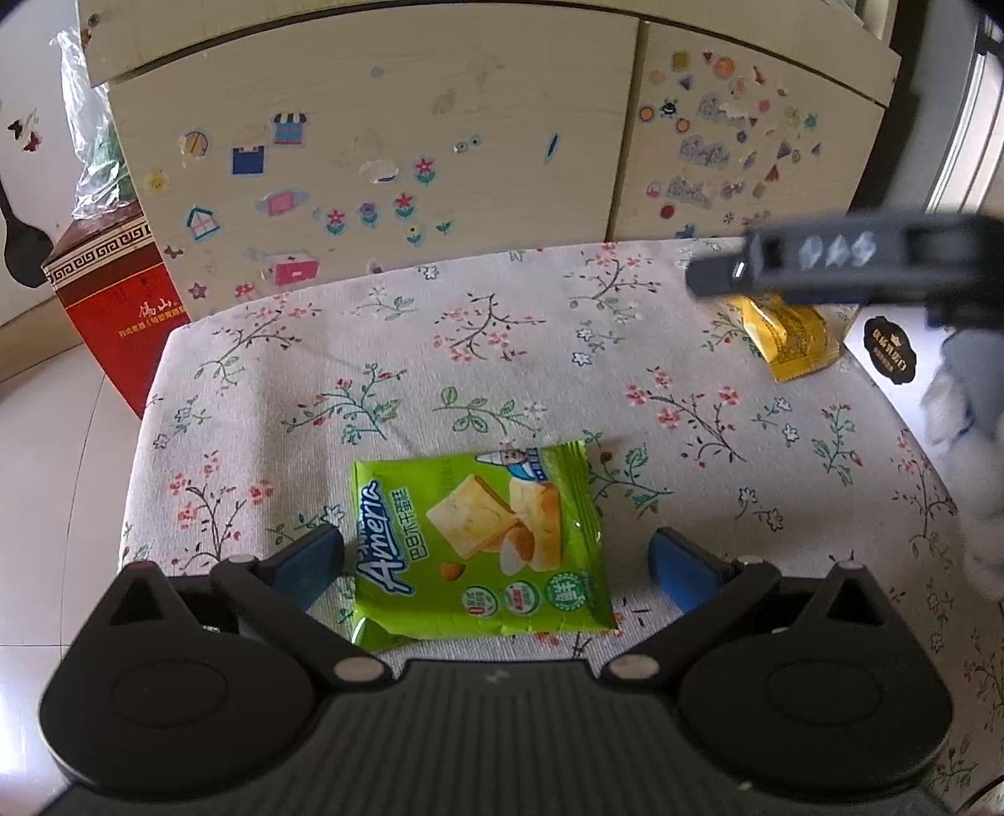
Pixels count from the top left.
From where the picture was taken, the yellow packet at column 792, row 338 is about 19cm away.
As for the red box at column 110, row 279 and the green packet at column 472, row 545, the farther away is the red box.
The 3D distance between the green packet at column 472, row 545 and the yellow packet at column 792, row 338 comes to 18cm.
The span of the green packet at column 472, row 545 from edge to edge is 7cm.
